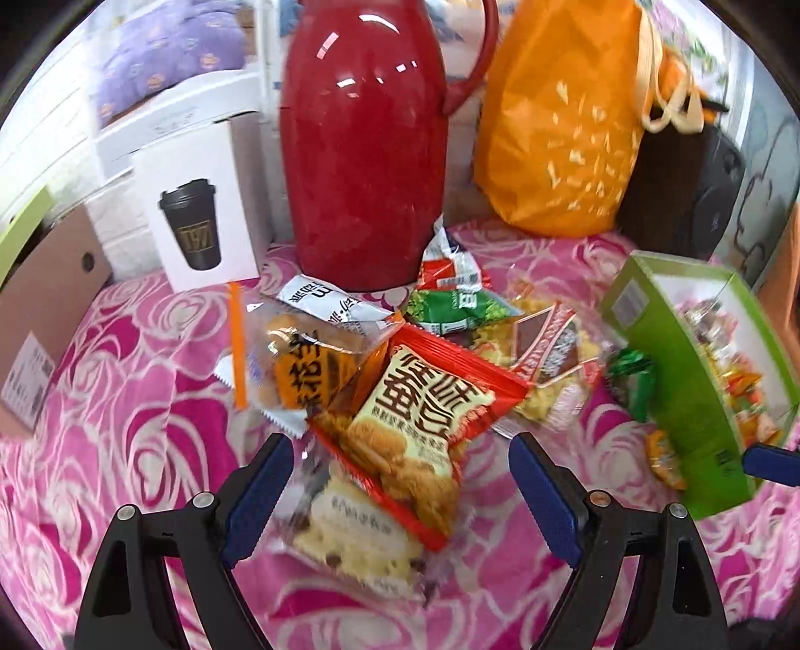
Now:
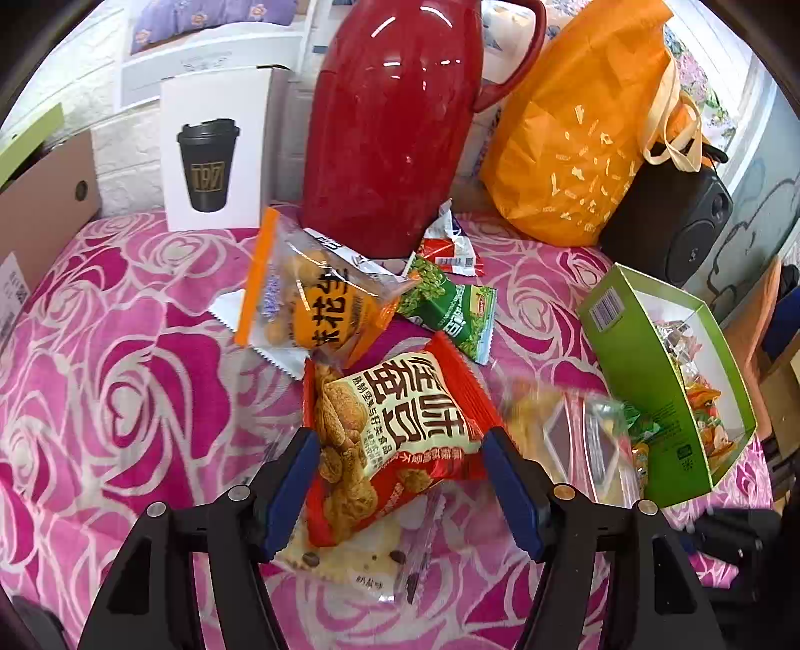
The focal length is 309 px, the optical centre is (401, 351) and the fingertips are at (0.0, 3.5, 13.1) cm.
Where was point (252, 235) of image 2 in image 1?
[252, 286]
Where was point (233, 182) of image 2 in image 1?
[222, 238]
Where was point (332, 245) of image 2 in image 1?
[318, 293]
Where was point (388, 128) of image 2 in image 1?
[358, 150]
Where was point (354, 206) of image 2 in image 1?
[343, 238]
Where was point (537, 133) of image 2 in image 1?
[520, 123]
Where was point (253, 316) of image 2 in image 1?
[245, 382]
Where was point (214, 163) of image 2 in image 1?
[199, 223]
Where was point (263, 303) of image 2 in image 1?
[249, 370]
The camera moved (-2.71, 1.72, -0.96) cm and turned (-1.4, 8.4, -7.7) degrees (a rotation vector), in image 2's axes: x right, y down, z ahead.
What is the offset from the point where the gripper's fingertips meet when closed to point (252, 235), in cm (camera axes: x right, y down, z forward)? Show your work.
In image 1: (252, 286)
Lens distortion: too large to triangulate
Depth ≈ 22.3 cm
Right of the camera ≈ -12.5 cm
Down from the camera ≈ -9.7 cm
From the fingertips = (right, down, depth) - fingertips = (-12.5, -9.7, 22.3) - (0.0, 3.5, 13.1) = (-12.5, -13.2, 9.2) cm
Between the fingers? no
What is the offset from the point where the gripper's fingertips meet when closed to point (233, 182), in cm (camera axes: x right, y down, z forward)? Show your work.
In image 1: (222, 238)
Lens distortion: too large to triangulate
Depth ≈ 19.7 cm
Right of the camera ≈ -13.8 cm
Down from the camera ≈ -13.8 cm
From the fingertips = (right, down, depth) - fingertips = (-13.8, -13.8, 19.7) - (0.0, 3.5, 13.1) = (-13.8, -17.3, 6.6) cm
Between the fingers? no
